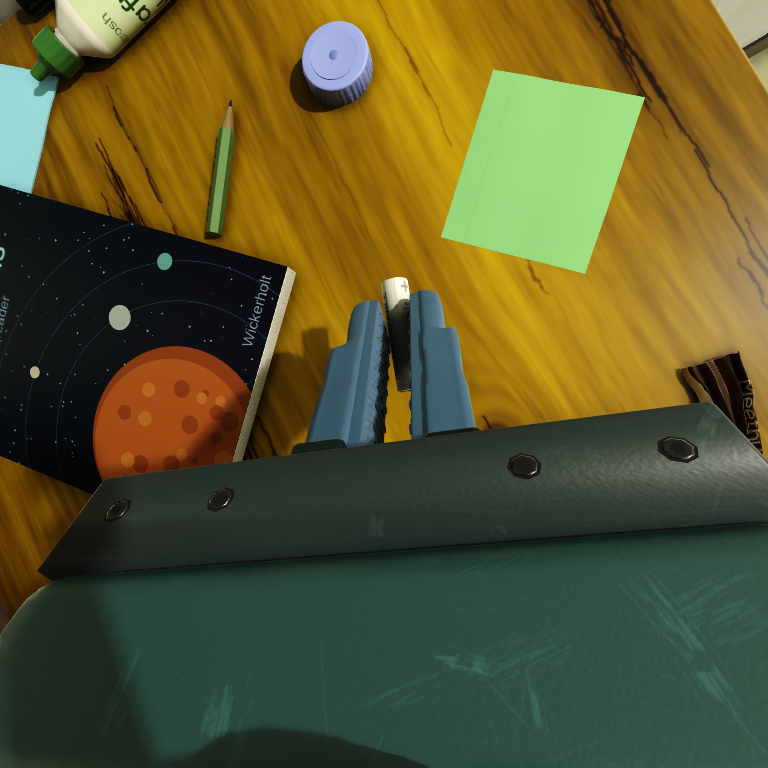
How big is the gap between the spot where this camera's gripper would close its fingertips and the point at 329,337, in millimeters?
69

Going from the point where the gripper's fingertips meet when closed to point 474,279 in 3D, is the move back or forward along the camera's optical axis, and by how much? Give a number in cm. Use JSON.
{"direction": "forward", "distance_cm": 4.6}

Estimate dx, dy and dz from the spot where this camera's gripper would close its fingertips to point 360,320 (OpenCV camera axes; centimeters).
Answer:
(-1.4, 0.3, -1.7)

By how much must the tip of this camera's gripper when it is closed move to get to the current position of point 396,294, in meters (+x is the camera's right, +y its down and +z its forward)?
(-0.001, -0.009, -0.003)

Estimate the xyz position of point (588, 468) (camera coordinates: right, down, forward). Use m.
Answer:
(0.029, 0.012, 0.056)

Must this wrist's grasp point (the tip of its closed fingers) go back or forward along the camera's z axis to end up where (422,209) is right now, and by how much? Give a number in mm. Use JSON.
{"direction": "forward", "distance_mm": 50}

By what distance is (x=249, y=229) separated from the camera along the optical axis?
21.7 cm

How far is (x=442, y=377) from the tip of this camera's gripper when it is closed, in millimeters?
57

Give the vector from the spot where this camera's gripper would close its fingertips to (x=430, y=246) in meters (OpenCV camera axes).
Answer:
(0.018, -0.045, 0.050)

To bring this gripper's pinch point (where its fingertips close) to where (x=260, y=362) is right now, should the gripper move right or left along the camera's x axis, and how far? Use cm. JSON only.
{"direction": "left", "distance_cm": 7.0}

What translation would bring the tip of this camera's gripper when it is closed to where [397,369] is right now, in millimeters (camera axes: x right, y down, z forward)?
(-1, 20, -2)

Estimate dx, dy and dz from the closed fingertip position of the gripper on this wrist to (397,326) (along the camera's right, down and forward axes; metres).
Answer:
(-0.001, 0.003, -0.003)

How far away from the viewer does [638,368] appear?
0.185 meters

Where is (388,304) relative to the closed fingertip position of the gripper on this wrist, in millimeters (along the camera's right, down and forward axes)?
(-4, -5, -1)

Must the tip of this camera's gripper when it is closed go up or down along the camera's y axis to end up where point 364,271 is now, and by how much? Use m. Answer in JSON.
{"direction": "up", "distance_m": 0.034}

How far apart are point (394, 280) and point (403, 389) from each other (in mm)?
41

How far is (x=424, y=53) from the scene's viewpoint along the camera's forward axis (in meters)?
0.200

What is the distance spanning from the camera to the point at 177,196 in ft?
0.734
